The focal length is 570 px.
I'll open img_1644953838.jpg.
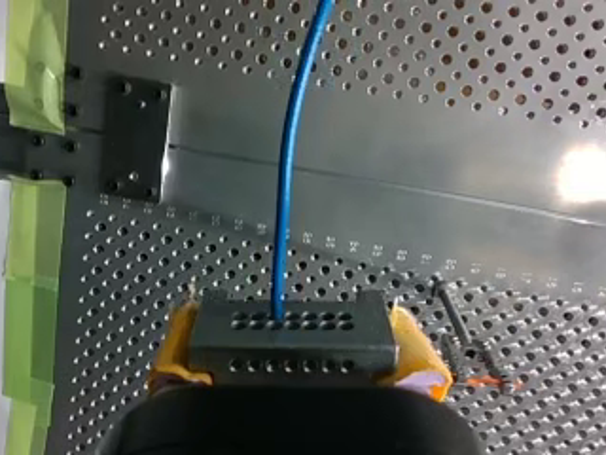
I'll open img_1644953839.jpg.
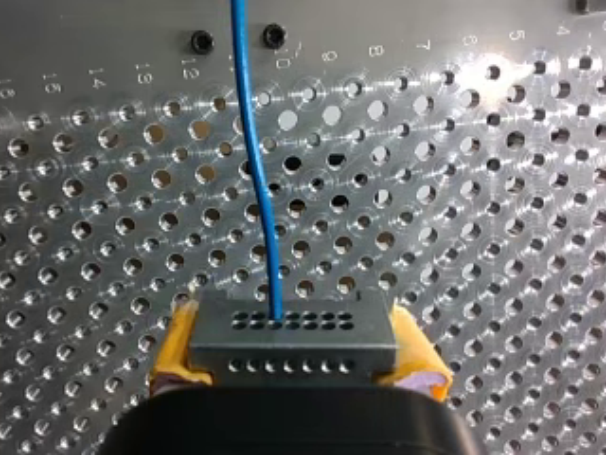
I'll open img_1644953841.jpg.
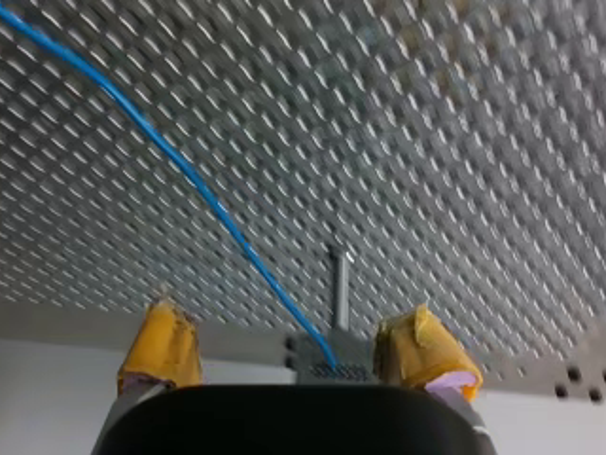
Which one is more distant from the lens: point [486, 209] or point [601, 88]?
Point [486, 209].
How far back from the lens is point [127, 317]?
487 millimetres.
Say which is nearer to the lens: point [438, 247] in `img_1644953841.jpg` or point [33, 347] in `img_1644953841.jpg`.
Point [438, 247] in `img_1644953841.jpg`.
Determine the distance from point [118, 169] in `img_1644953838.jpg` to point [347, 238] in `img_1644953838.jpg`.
201 millimetres.
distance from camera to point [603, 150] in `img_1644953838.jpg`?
442 millimetres.
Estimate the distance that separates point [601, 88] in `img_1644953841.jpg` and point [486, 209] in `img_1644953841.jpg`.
97 millimetres.
